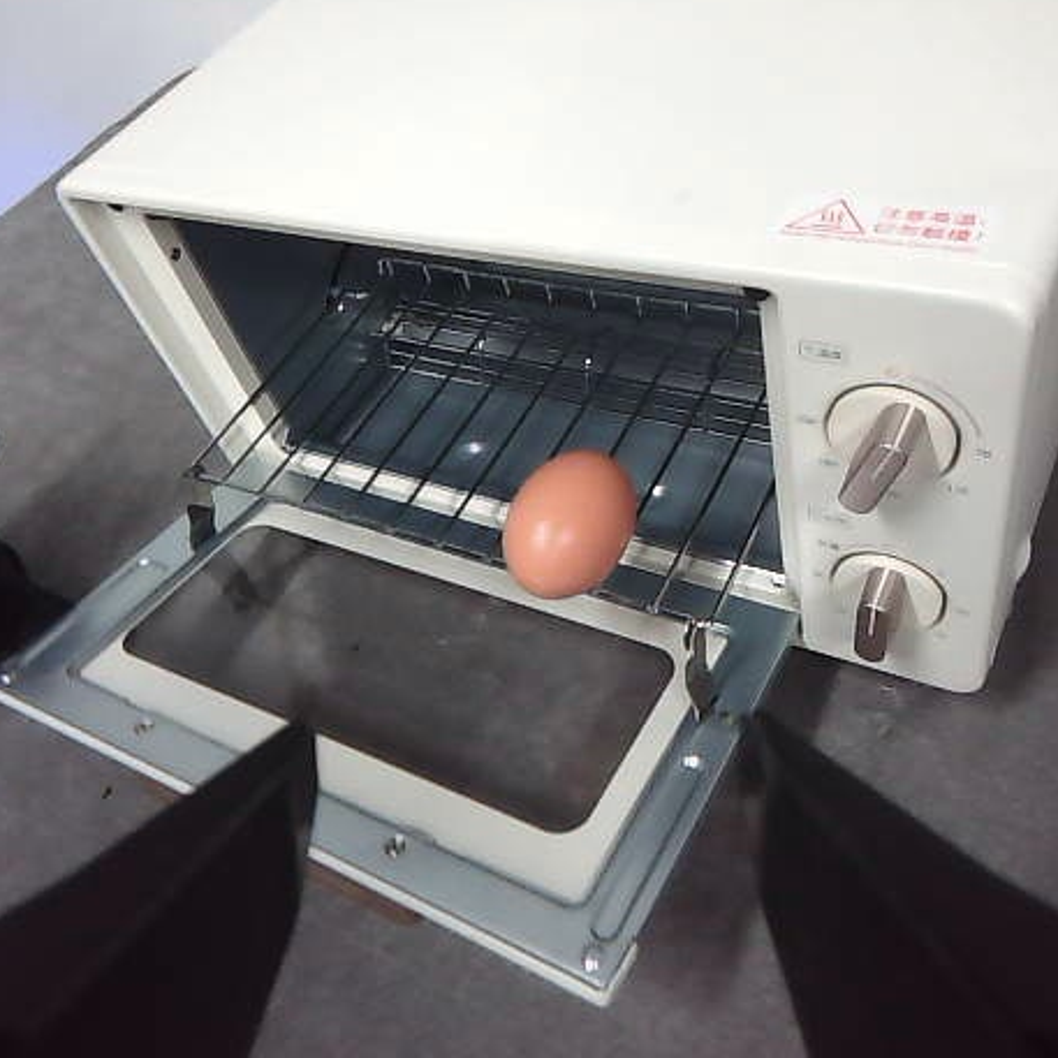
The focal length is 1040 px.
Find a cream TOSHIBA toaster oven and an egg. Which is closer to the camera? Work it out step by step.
Cream TOSHIBA toaster oven: pixel (746, 223), depth ≈ 29.1 cm
Egg: pixel (570, 519), depth ≈ 35.1 cm
Compare the depths: 29.1 < 35.1
Answer: cream TOSHIBA toaster oven
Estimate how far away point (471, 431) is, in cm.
53.4
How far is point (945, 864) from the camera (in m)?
0.086
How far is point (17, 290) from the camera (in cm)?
78.7
